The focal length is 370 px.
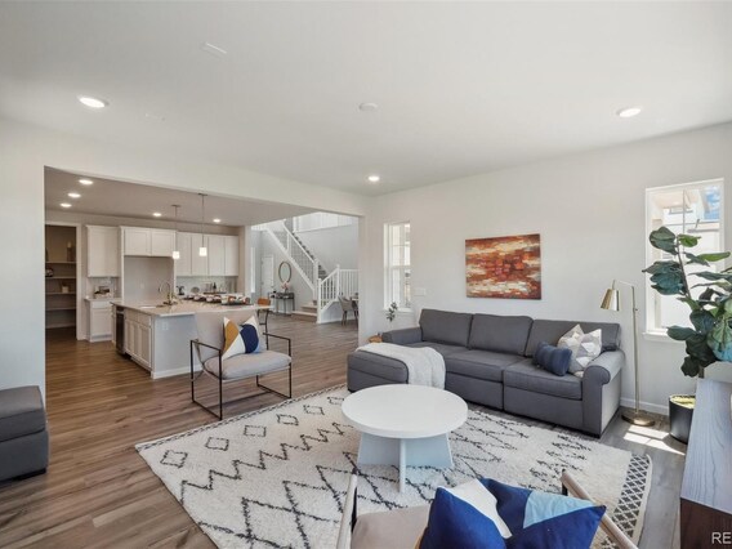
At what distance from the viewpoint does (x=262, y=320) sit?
9496 millimetres

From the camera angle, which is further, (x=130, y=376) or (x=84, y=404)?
(x=130, y=376)

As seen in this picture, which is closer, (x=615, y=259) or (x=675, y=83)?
(x=675, y=83)

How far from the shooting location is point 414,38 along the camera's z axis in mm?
2028

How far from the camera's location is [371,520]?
1369mm

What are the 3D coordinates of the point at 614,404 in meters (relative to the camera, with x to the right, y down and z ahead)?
(2.32, 1.21, 3.33)

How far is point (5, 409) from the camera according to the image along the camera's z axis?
2553 mm

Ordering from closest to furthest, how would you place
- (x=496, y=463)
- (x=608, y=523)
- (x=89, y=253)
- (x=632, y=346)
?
(x=608, y=523), (x=496, y=463), (x=632, y=346), (x=89, y=253)

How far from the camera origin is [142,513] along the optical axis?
220 cm

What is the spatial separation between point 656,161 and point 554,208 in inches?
39.4

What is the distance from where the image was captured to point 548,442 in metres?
2.91

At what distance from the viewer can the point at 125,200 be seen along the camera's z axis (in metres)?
6.44

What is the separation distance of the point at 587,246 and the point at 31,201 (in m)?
5.27

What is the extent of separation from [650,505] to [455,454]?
1.19 m

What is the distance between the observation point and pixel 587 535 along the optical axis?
0.77m

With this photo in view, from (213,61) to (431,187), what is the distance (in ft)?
11.9

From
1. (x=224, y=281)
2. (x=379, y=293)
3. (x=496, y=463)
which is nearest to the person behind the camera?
(x=496, y=463)

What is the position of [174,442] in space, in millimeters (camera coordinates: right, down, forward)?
(-1536, 1358, 3062)

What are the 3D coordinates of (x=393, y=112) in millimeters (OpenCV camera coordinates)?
(233, -1309, 2980)

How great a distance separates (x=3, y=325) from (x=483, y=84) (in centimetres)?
419

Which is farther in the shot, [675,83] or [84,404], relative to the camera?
[84,404]

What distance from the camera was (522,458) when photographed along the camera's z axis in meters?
2.68

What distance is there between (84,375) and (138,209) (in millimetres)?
3422
